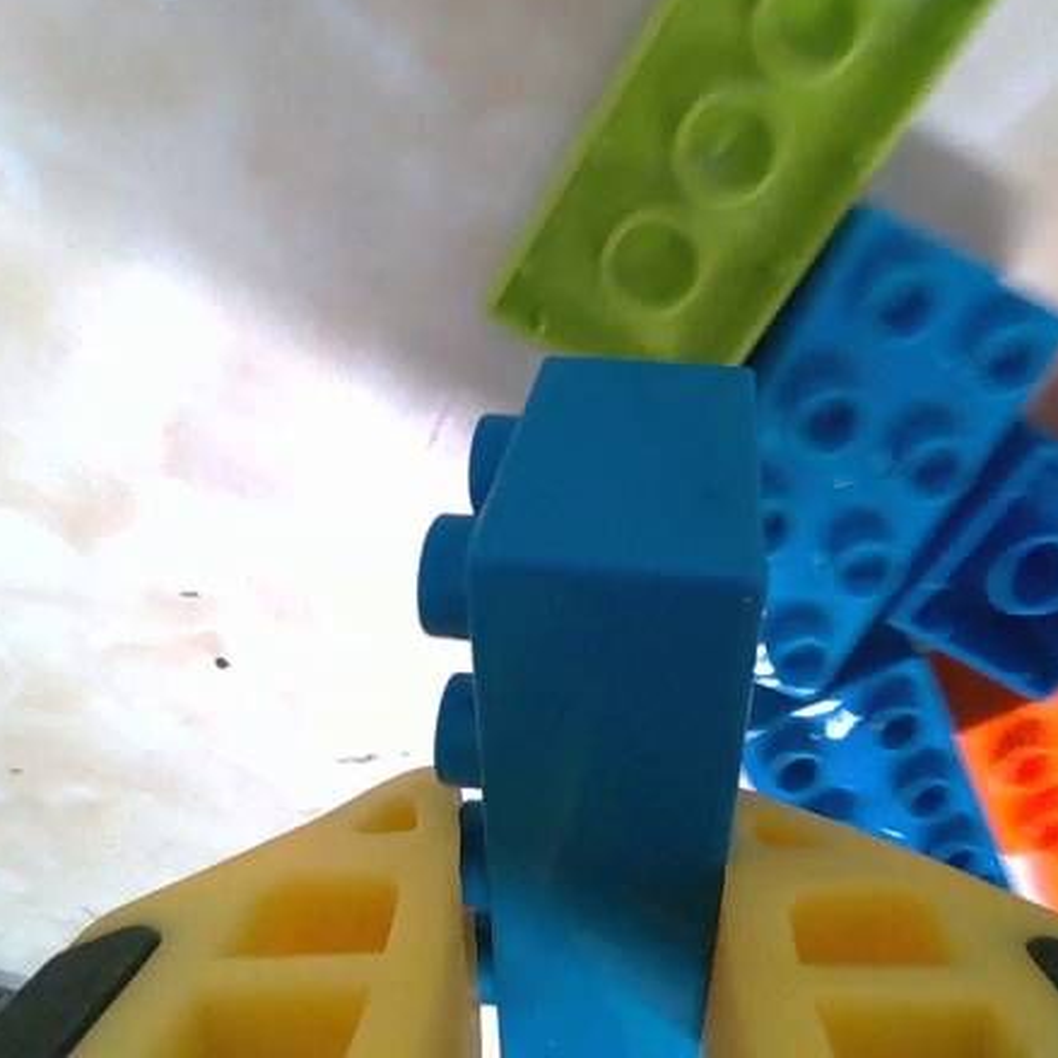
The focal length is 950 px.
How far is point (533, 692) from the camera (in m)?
0.065
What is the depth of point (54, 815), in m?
0.160
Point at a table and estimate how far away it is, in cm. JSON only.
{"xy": [124, 384], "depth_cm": 12.9}
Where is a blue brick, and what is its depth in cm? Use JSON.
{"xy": [615, 700], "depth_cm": 6.5}
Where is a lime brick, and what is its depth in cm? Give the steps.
Location: (748, 131)
Edge pixels: (631, 51), (852, 202)
Span in the image = √((852 - 631)² + (202 - 51)²) = 268 px
Real span ≈ 3.1 cm
Depth = focal length · real span / span in the image = 950 · 3.1 / 268 = 11.0 cm
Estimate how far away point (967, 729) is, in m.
0.146
